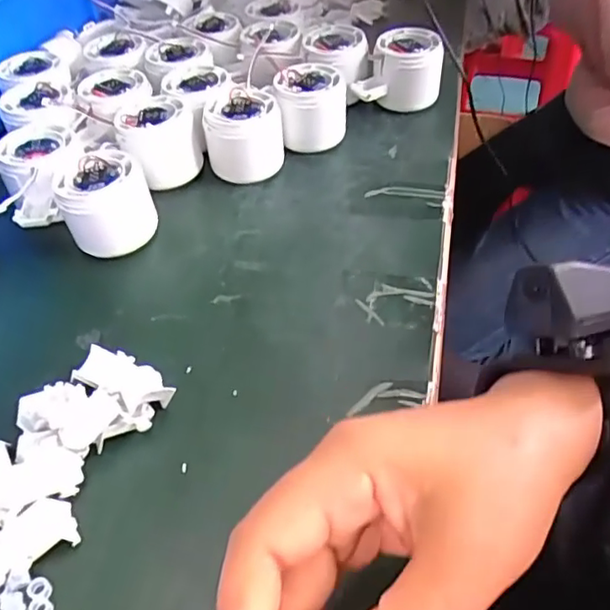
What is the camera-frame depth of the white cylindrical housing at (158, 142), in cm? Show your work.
Edge pixels: (144, 99), (174, 188)
True size parallel to the image plane ~ 7.3 cm
Size in pixels = sqrt((174 - 144)**2 + (188 - 99)**2) = 94 px
Focal length ~ 600 px
Distance = focal length * true size / size in pixels = 600 * 7.3 / 94 = 46.6 cm
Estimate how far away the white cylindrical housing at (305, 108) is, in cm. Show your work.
Edge pixels: (309, 62), (309, 153)
True size parallel to the image plane ~ 7.5 cm
Size in pixels = 153 - 62 = 91 px
Distance = focal length * true size / size in pixels = 600 * 7.5 / 91 = 49.5 cm
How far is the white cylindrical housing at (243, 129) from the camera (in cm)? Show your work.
Edge pixels: (241, 85), (241, 184)
True size parallel to the image plane ~ 7.7 cm
Size in pixels = 184 - 85 = 99 px
Distance = focal length * true size / size in pixels = 600 * 7.7 / 99 = 46.7 cm
